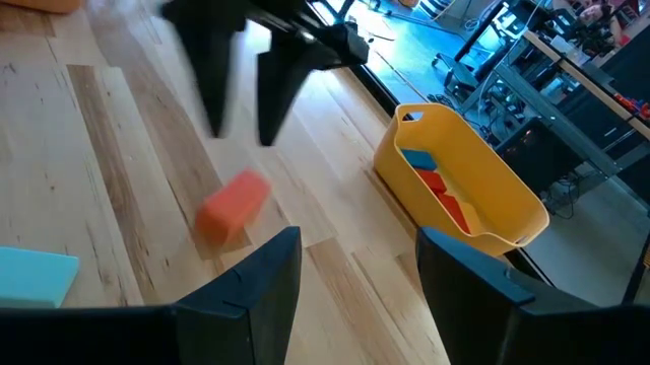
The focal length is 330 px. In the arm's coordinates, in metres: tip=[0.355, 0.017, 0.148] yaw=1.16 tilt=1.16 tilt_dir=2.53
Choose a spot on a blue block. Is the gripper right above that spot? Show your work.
Blue block: at (37, 273)
Spot straight below the gripper: below the picture
Offset right in the picture ~ -0.127 m
Offset up in the picture ~ 0.026 m
Picture right, in the arm's axes = (cos(yaw), sin(yaw)) = (cos(1.16), sin(1.16)) = (0.399, 0.917)
Picture up, in the arm's axes = (-sin(yaw), cos(yaw)) = (-0.917, 0.399)
Move = offset right * picture right + offset up * picture up = -0.127 * (0.399, 0.917) + 0.026 * (-0.917, 0.399) = (-0.075, -0.106) m
Target = tip + move = (0.355, 0.017) + (-0.075, -0.106) = (0.280, -0.089) m
Length of the move = sqrt((-0.075)**2 + (-0.106)**2) = 0.130 m
Lined up (within 0.02 m)? 0.130 >= 0.02, so no
